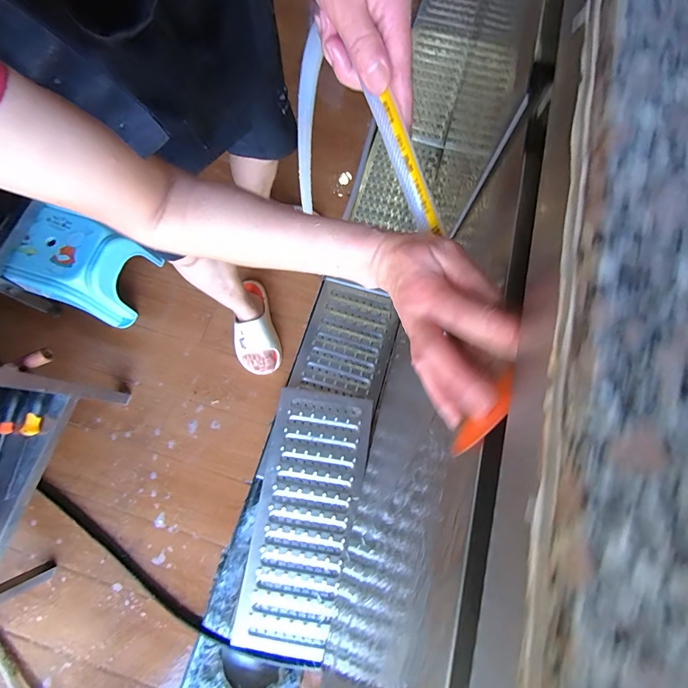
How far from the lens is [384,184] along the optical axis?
43.53 inches

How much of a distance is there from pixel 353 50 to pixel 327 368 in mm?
759

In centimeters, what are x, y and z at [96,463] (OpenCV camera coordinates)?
(-63.6, 30.7, 86.7)

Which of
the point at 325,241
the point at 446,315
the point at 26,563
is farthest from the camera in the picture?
the point at 26,563

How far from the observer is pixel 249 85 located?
1.518ft

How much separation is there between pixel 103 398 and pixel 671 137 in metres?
0.99

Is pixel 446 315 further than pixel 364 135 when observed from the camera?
No

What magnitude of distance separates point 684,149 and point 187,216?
0.32 m

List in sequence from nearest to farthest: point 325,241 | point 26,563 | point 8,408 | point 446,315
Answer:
point 446,315 < point 325,241 < point 8,408 < point 26,563

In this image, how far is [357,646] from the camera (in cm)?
68.6

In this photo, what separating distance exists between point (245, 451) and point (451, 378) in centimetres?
77.9

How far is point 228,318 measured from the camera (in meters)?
0.97

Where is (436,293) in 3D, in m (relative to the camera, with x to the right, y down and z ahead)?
(0.063, -0.034, 0.229)

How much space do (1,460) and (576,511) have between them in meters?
0.95

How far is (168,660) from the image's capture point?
2.411 ft

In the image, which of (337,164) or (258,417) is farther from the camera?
(337,164)

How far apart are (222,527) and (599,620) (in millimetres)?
892

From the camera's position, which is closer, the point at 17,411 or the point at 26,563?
the point at 17,411

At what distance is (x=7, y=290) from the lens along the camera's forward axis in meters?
0.82

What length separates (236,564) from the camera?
826 mm

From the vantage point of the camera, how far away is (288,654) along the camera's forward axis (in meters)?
0.72

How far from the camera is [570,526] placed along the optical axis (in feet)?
0.34

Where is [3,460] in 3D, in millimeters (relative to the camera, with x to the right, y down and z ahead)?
(-673, 229, 666)
